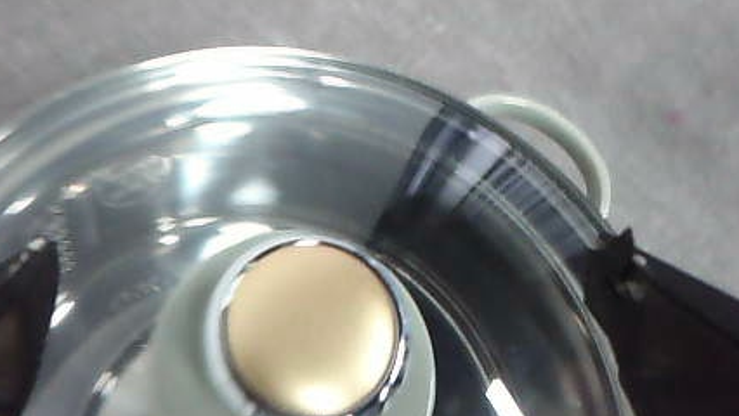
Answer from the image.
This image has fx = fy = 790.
### I need the width of the knob @ column 311, row 338.
4.2 centimeters

### Any idea how far the knob @ column 311, row 338 is from the lid @ column 212, row 139?
13.1 centimeters

